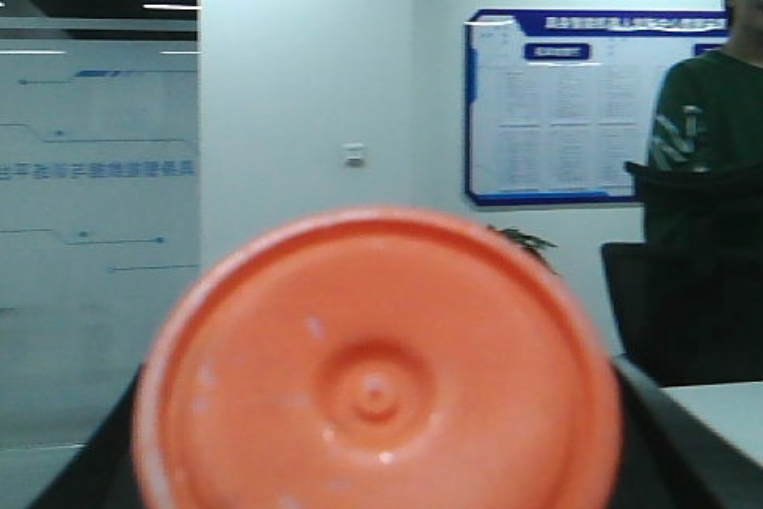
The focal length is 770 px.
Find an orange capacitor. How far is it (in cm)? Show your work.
Location: (377, 407)
Opposite edges: (137, 404), (617, 404)
Size in the image = 617 - 137 = 480 px
Physical size ≈ 5.1 cm
Depth = focal length × physical size / size in the image = 770 × 5.1 / 480 = 8.2 cm
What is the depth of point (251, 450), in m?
0.080
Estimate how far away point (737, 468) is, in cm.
8.5
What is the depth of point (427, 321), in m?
0.088
